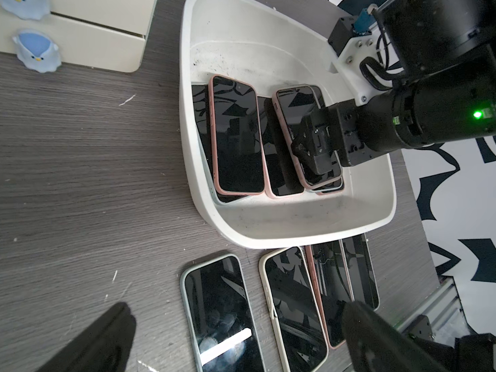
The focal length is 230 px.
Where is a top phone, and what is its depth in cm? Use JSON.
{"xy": [236, 138], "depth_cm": 29.2}
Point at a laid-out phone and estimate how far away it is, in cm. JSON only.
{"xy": [299, 332], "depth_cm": 29.6}
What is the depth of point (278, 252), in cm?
30.3
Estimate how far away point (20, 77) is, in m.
0.20
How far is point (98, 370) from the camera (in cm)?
7.6
